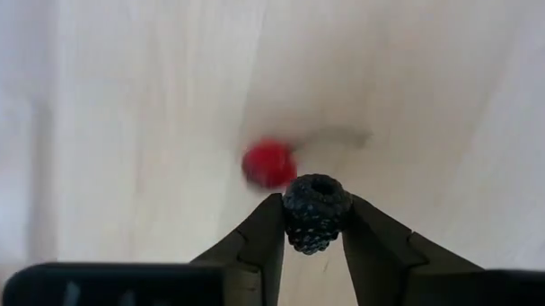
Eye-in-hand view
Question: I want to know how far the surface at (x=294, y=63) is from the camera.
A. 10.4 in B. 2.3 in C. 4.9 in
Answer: C

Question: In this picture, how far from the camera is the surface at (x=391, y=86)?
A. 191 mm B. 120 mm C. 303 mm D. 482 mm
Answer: B

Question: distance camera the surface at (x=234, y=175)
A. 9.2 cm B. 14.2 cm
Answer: B

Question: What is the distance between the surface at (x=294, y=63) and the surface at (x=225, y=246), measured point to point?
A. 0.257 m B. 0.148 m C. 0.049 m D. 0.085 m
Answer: D

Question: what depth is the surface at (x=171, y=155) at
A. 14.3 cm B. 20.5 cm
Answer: A

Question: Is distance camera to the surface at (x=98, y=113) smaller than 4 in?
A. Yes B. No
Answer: B

